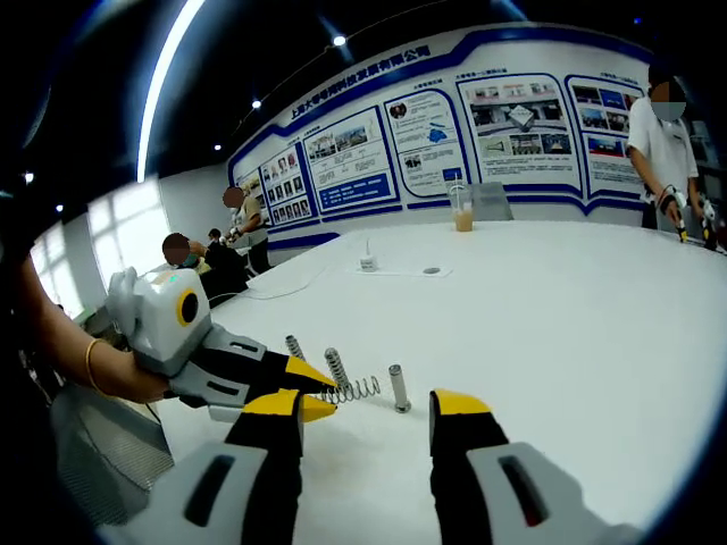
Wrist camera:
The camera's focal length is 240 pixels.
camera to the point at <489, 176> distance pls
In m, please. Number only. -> 1.750
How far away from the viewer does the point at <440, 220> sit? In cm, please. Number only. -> 222.8
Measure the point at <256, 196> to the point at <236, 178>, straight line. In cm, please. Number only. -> 79.7
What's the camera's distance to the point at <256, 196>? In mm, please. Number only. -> 3737
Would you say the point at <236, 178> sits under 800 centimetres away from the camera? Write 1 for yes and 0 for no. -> 1
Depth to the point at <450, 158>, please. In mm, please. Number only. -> 1868
